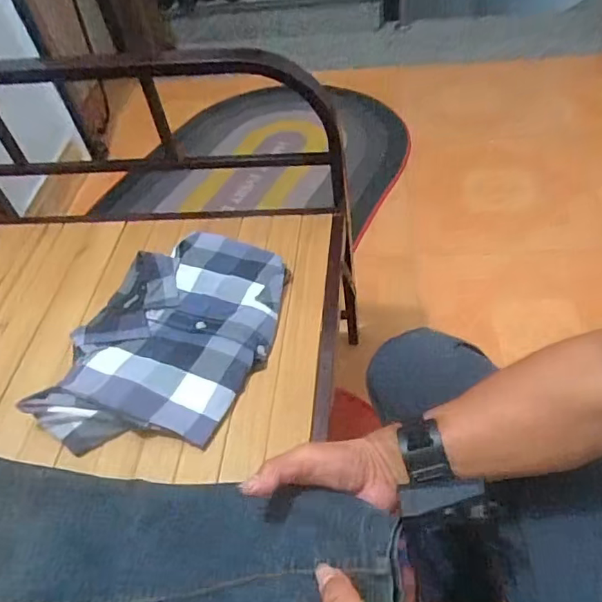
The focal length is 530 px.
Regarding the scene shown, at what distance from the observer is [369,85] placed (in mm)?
1899

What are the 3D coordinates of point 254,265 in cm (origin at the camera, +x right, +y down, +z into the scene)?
(-6.7, -5.2, 78.4)

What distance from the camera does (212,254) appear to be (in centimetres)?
81.8

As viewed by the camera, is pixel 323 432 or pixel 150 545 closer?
pixel 150 545

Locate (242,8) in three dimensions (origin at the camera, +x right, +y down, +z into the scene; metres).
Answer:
(-0.245, -1.252, 2.295)

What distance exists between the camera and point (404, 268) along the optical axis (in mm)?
1313

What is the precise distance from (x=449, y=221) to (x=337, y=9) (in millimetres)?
1005

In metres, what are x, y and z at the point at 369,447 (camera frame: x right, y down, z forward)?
(0.060, 0.126, 0.454)

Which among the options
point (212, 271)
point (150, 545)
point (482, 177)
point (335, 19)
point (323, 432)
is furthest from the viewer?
point (335, 19)

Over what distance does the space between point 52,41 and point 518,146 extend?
4.562ft

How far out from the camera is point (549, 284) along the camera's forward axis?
1.24 meters

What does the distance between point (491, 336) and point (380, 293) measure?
10.89 inches

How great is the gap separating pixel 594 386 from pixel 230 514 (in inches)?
12.75

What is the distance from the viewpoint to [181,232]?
868 mm

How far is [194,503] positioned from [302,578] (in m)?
0.16

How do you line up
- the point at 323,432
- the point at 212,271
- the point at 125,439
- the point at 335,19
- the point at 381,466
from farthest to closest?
the point at 335,19 → the point at 323,432 → the point at 212,271 → the point at 125,439 → the point at 381,466

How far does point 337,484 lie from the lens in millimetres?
441

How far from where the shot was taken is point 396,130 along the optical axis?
1.55m

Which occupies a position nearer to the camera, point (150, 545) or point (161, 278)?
point (150, 545)

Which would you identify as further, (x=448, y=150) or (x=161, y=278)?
(x=448, y=150)

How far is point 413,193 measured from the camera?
1.49m

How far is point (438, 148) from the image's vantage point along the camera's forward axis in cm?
155.6

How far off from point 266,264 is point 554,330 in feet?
2.46
